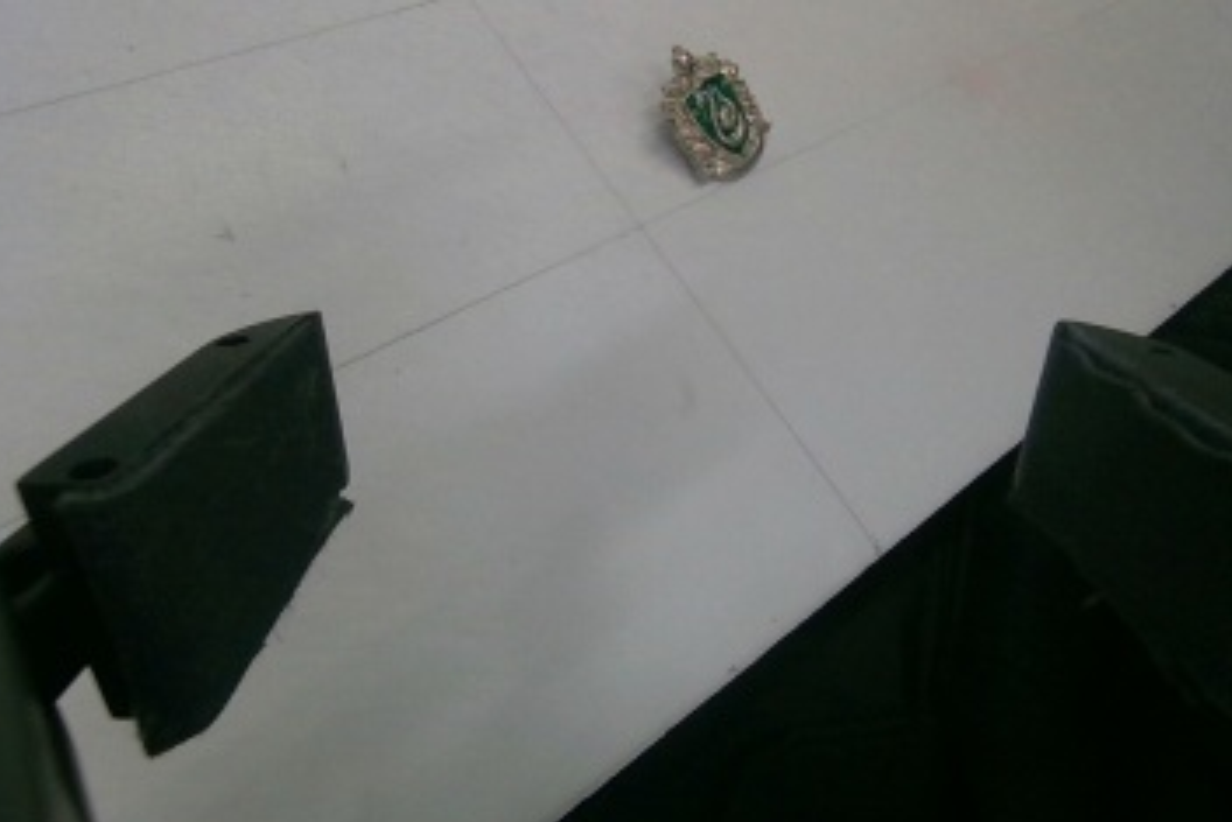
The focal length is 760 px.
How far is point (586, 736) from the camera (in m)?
0.157
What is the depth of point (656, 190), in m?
0.217
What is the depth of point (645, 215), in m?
0.213
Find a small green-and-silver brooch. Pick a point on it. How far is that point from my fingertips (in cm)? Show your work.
Where the fingertips would meet: pixel (663, 387), depth ≈ 10.8 cm
Small green-and-silver brooch: pixel (719, 127), depth ≈ 22.0 cm
Forward = object depth - fingertip depth = 22.0 - 10.8 = 11.2 cm
Right of the fingertips ≈ 2.1 cm
Down from the fingertips ≈ -8.0 cm
Total distance = √(forward² + right² + down²) = √(11.2² + 2.1² + (-8.0)²) = 13.9 cm
